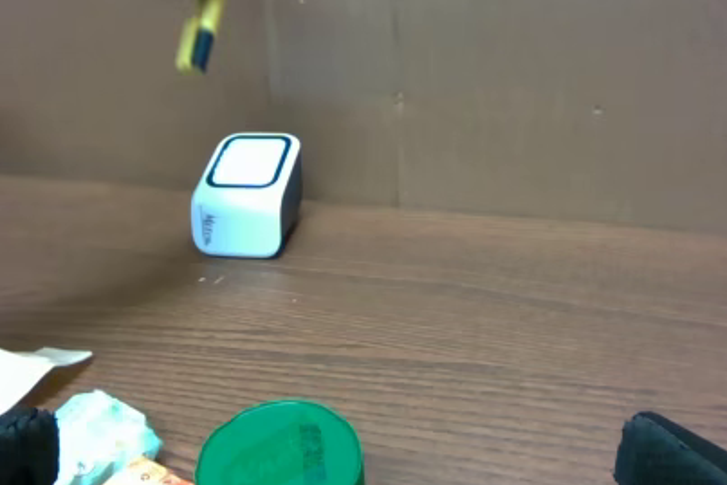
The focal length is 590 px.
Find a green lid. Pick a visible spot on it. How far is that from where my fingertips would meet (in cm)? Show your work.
Where the fingertips would meet: pixel (339, 439), depth: about 9.5 cm
Green lid: pixel (280, 480), depth: about 22.0 cm
Ahead = object depth - fingertip depth = 22.0 - 9.5 = 12.5 cm
Right of the fingertips: about -2.3 cm
Down from the fingertips: about 6.2 cm
Distance = sqrt(ahead^2 + right^2 + down^2) = sqrt(12.5^2 + (-2.3)^2 + 6.2^2) = 14.1 cm
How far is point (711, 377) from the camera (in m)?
0.38
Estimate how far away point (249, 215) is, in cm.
54.3
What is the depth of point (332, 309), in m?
0.47
